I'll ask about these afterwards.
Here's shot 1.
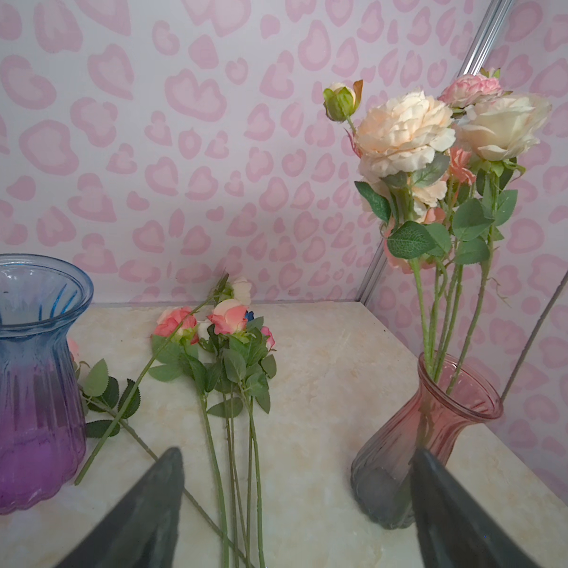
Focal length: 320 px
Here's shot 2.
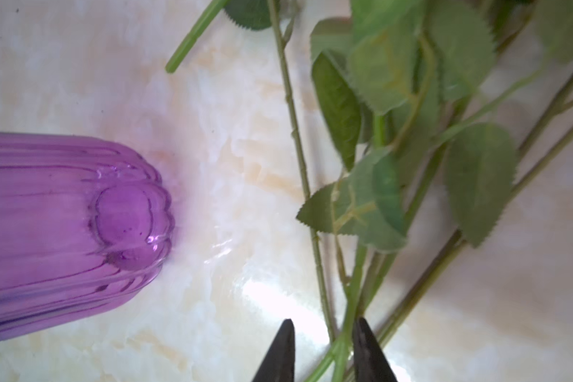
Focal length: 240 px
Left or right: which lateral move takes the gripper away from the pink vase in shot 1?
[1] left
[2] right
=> 1
